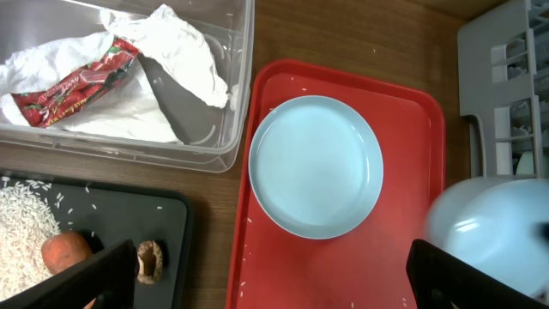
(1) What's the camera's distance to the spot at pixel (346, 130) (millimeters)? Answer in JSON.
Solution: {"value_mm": 383}
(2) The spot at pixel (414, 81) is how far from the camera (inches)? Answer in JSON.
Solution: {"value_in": 17.4}
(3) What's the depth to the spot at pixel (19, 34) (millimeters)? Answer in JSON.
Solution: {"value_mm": 309}
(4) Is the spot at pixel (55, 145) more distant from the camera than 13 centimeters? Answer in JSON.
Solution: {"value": true}
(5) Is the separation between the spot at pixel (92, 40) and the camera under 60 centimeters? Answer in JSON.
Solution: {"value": true}
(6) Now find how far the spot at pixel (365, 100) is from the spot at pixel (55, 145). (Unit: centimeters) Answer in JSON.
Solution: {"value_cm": 39.8}
